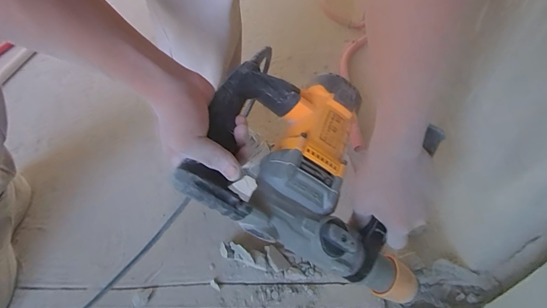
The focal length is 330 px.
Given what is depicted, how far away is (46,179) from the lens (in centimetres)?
67.5

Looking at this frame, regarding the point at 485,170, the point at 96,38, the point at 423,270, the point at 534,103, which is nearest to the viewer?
the point at 96,38

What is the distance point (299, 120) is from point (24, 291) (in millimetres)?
519

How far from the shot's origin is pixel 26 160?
2.311 ft

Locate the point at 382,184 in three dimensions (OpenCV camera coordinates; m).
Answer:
(0.131, 0.035, 0.402)

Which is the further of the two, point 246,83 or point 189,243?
point 189,243

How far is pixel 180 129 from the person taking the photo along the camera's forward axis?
339mm

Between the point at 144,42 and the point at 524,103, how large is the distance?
0.43 meters

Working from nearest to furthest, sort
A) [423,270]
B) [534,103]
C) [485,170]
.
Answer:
[534,103], [485,170], [423,270]

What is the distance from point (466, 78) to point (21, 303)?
0.76 meters

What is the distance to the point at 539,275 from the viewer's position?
38.5 cm

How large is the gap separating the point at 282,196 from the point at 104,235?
39.1 centimetres

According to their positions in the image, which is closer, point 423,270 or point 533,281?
point 533,281

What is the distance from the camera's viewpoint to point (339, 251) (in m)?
0.39

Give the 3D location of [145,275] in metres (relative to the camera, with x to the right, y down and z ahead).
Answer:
(-0.206, 0.194, 0.542)

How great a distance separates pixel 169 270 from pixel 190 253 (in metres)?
0.04

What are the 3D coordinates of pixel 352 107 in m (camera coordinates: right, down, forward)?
(0.104, -0.062, 0.437)

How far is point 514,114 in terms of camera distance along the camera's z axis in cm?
39.8

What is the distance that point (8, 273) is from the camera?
0.53 m

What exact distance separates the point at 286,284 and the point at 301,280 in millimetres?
23

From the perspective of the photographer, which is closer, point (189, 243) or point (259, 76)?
point (259, 76)

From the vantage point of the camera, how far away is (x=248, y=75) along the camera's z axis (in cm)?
40.4

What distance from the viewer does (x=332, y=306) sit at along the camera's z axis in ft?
1.66
